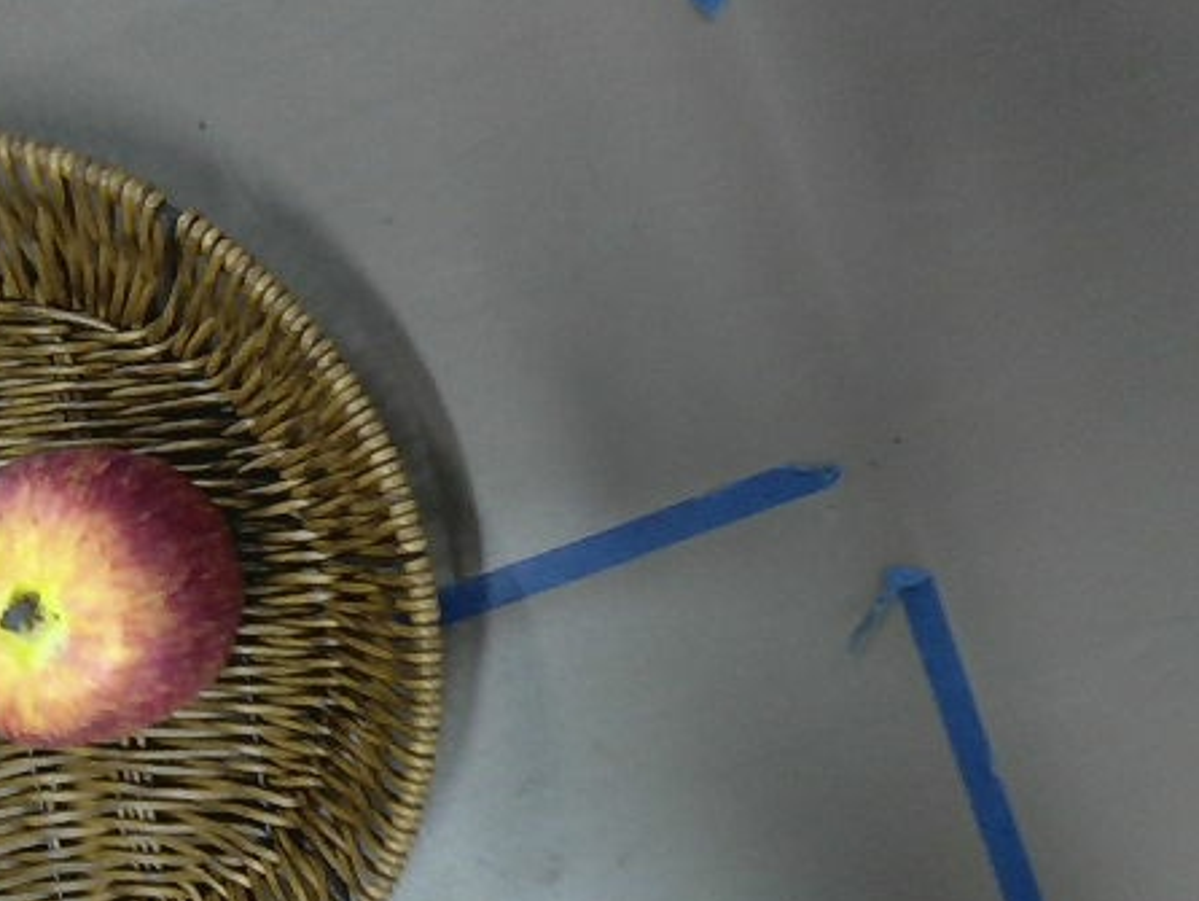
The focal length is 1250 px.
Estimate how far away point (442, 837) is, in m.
0.345
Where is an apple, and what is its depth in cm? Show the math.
Position in the image: (84, 574)
Edge pixels: (61, 449), (100, 740)
Span in the image = √((100 − 61)² + (740 − 449)²) = 294 px
True span ≈ 6.6 cm
Distance = focal length × true span / span in the image = 1250 × 6.6 / 294 = 28.1 cm
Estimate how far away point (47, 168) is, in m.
0.289
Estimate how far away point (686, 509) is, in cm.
33.0
